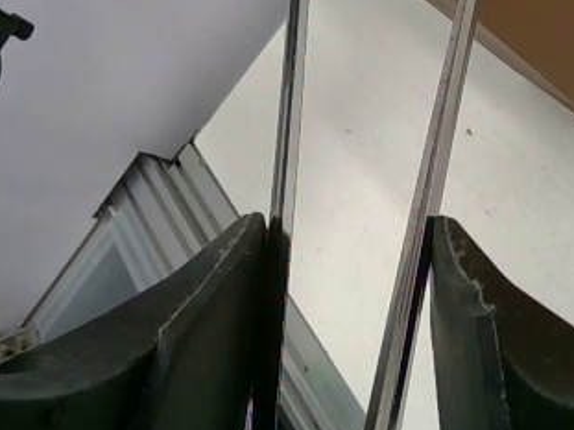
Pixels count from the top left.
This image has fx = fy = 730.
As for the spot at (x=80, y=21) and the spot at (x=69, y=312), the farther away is the spot at (x=69, y=312).
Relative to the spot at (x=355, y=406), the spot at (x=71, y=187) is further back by 23cm.
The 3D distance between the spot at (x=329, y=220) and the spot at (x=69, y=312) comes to 37cm.
